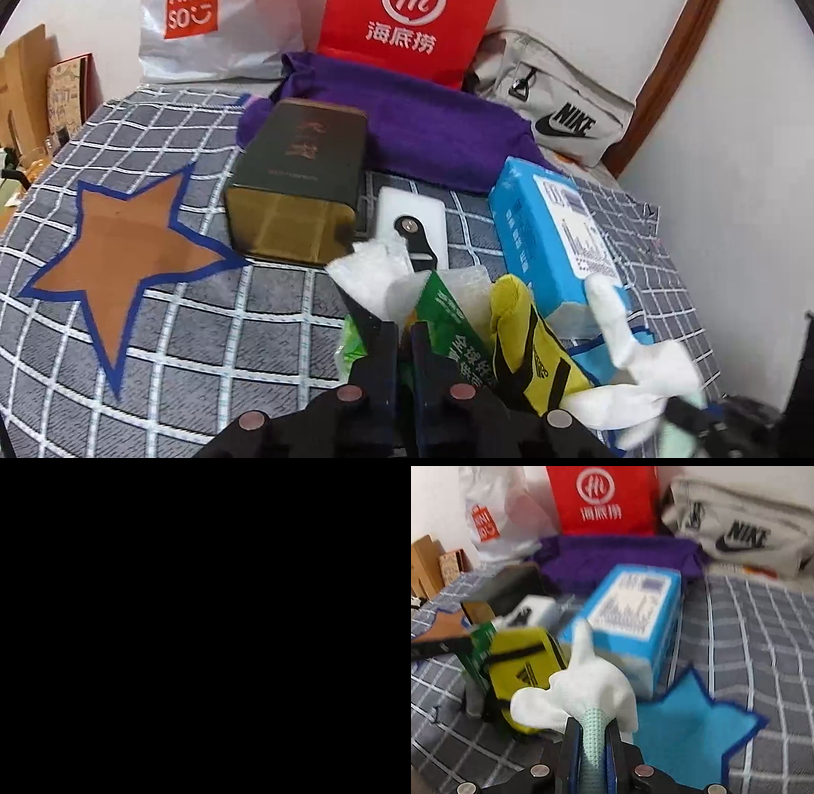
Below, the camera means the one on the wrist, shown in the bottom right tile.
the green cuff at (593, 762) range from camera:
3.6 in
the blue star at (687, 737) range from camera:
7.1 in
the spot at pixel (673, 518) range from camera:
18.7 in
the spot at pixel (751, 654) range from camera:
9.2 in
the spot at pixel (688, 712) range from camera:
7.9 in
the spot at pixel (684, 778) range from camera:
6.0 in
